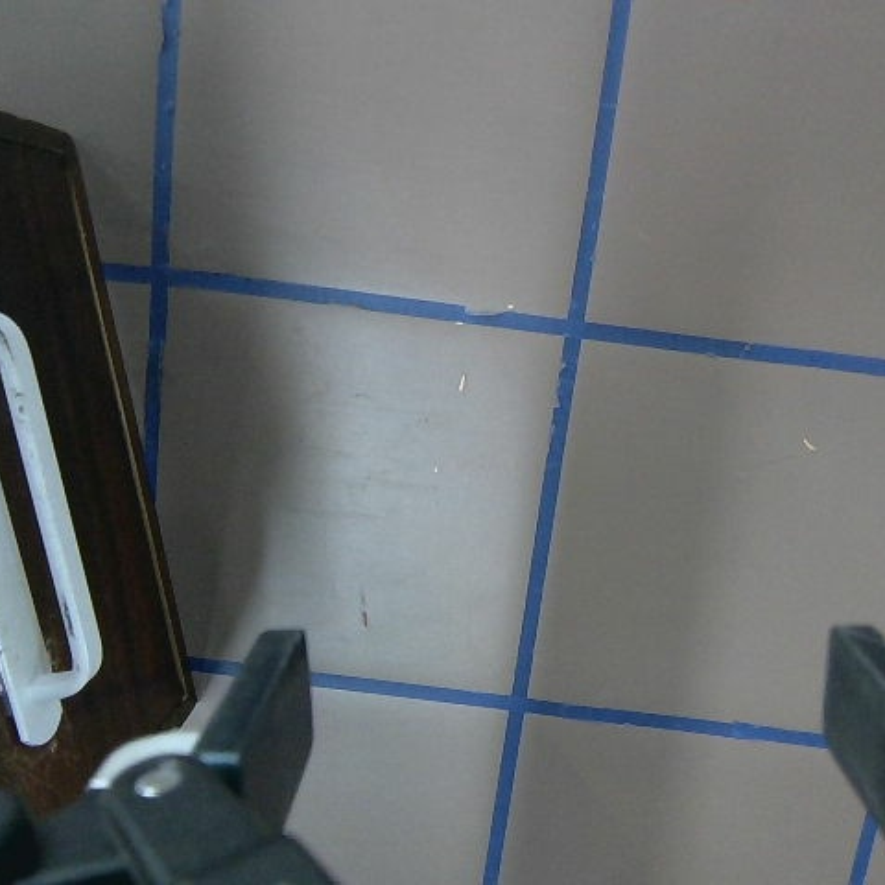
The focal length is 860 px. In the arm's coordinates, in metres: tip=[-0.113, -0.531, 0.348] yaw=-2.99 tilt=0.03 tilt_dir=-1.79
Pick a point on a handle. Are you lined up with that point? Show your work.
Handle: pixel (2, 592)
Where the gripper would land: (530, 400)
Gap right in the image ≈ -0.220 m
Gap up in the image ≈ -0.056 m
Image right, in the arm's axes = (cos(yaw), sin(yaw)) = (cos(-2.99), sin(-2.99)) = (-0.989, -0.151)
Image up, in the arm's axes = (-sin(yaw), cos(yaw)) = (0.151, -0.989)
Move = gap right × image right + gap up × image up = -0.220 × (-0.989, -0.151) + (-0.056) × (0.151, -0.989) = (0.209, 0.089) m
Target = tip + move = (-0.113, -0.531) + (0.209, 0.089) = (0.096, -0.442) m
Length of the move = √(0.209² + 0.089²) = 0.227 m
Lined up (within 0.02 m)? 0.227 ≥ 0.02, so no
